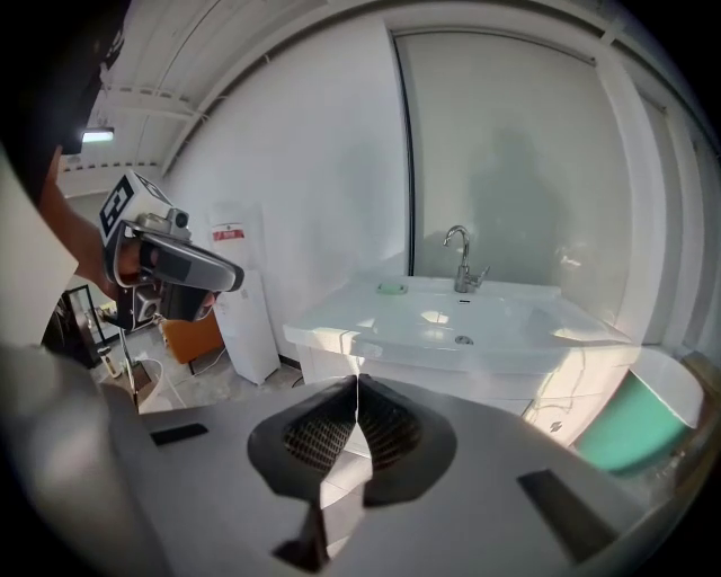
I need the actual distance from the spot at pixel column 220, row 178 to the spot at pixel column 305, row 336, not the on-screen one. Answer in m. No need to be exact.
About 1.61 meters apart.
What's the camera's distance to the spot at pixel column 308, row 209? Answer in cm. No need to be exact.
I'd estimate 83 centimeters.
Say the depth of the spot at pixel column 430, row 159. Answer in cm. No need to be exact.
The depth is 68 centimeters.
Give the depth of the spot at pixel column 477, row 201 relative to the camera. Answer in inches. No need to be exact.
26 inches.
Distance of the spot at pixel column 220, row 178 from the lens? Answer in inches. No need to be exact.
Somewhere near 41 inches.
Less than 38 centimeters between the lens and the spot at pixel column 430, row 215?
no
